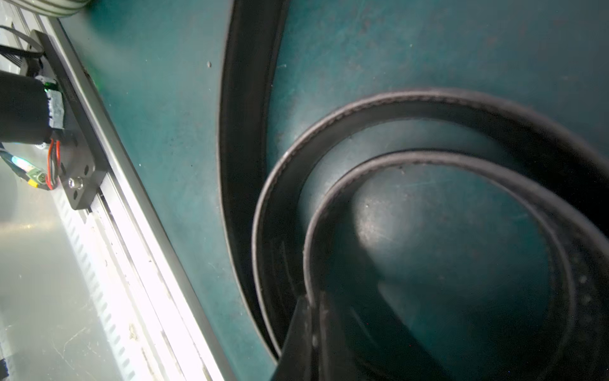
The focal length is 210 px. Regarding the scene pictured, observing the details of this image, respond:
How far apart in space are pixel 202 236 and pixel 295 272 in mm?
82

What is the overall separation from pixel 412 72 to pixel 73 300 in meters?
0.396

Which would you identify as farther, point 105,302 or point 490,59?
point 105,302

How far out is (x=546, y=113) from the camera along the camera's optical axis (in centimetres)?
7.8

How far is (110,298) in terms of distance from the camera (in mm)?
214

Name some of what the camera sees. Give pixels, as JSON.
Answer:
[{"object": "half-wound belt", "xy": [275, 214]}]

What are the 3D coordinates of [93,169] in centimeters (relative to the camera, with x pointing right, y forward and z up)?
(-19.6, 19.7, 1.6)

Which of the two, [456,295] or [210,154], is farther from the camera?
[210,154]

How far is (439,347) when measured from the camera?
0.096m

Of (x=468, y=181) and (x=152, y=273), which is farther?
(x=152, y=273)

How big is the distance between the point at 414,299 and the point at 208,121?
0.160m

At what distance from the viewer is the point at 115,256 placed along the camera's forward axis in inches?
8.20

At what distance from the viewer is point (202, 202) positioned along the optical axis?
0.158m

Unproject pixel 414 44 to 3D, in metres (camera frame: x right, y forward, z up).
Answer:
(0.047, 0.093, 0.058)

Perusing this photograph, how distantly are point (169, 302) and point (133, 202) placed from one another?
3.49 inches

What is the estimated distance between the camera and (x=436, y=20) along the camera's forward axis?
0.293 feet

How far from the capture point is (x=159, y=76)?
0.565ft

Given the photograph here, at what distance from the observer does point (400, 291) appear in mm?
102
